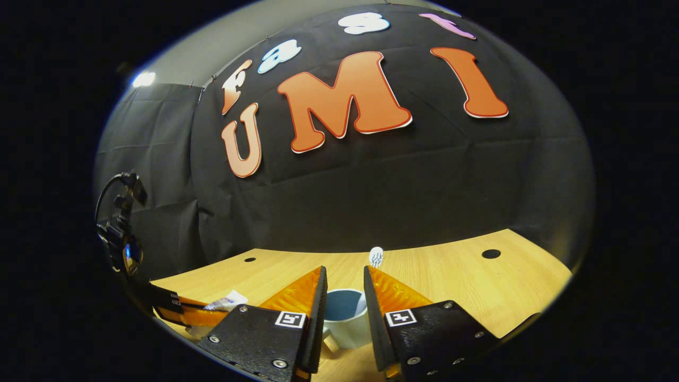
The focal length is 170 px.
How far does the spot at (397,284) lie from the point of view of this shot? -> 0.105 m.
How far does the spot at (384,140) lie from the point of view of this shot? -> 0.385 m.
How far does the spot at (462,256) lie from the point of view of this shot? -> 0.304 m.
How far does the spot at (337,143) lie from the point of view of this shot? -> 0.433 m.
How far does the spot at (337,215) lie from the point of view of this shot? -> 0.503 m.
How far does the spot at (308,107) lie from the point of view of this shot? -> 0.422 m.
